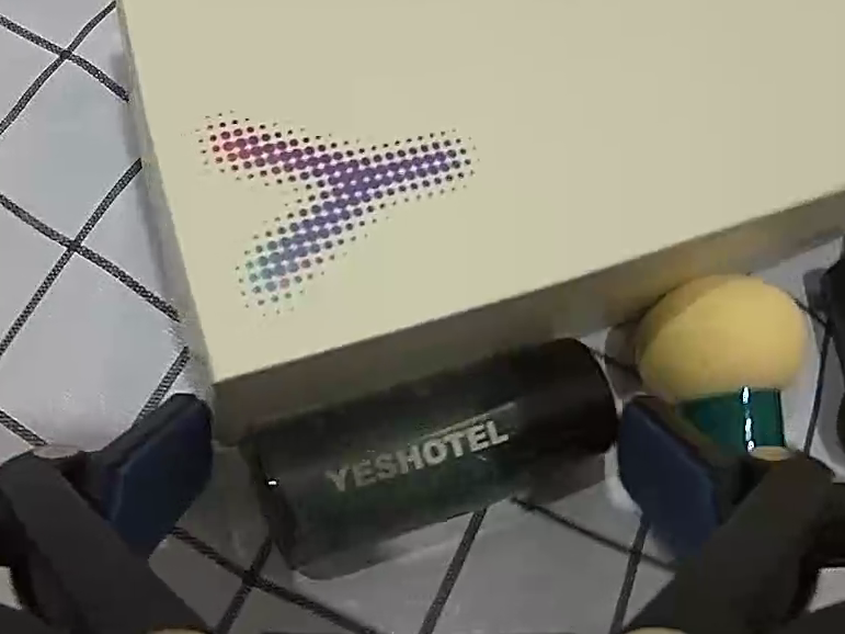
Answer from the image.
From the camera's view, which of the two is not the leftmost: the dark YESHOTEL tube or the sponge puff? the sponge puff
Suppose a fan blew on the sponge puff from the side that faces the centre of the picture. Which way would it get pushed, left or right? right
